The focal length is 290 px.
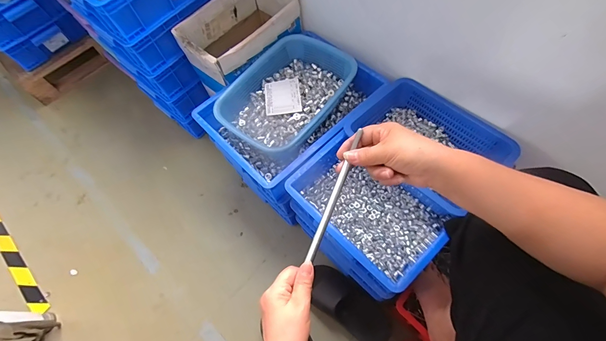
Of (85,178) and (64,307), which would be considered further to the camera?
(85,178)

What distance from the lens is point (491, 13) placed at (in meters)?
0.535

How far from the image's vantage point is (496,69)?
0.598m

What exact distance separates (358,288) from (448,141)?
43.2 centimetres

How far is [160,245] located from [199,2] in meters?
0.727

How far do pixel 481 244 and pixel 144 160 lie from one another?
3.467 feet

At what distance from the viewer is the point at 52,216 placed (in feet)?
3.235

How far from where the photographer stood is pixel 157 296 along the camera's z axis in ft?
2.777

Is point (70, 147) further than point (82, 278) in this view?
Yes

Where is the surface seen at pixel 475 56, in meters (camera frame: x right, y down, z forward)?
(0.361, -0.238, 0.614)

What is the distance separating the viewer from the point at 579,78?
49.8 cm

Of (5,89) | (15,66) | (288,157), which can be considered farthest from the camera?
(5,89)

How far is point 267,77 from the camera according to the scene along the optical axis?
0.806 m

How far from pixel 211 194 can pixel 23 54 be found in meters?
0.923

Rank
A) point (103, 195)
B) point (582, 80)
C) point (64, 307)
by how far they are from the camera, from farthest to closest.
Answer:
point (103, 195) > point (64, 307) > point (582, 80)

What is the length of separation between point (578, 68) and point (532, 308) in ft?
1.309

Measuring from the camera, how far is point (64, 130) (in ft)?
3.666

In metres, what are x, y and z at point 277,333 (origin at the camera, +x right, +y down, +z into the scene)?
(-0.029, 0.191, 0.342)

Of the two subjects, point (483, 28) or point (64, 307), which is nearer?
point (483, 28)

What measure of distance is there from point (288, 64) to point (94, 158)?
794 mm

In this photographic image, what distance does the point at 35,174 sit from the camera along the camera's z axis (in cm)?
105.4

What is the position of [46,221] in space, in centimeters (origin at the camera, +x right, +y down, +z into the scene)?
(-85.5, 17.0, 97.9)

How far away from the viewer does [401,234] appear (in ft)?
2.016
